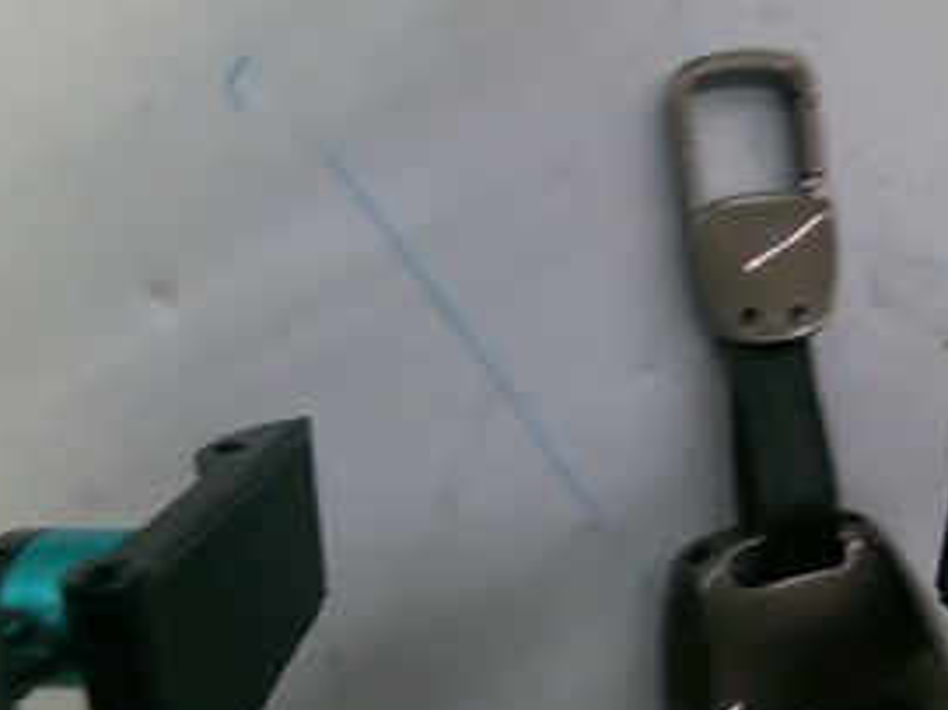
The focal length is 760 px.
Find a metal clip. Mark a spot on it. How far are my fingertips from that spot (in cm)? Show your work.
Where the fingertips would meet: pixel (625, 463), depth ≈ 11.2 cm
Metal clip: pixel (760, 236), depth ≈ 10.4 cm
Ahead = object depth - fingertip depth = 10.4 - 11.2 = -0.8 cm
Right of the fingertips ≈ 1.8 cm
Down from the fingertips ≈ -3.2 cm
Distance = √(ahead² + right² + down²) = √((-0.8)² + 1.8² + (-3.2)²) = 3.8 cm
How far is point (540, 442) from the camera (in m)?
0.111
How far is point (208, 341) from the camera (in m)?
0.111
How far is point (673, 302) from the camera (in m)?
0.111
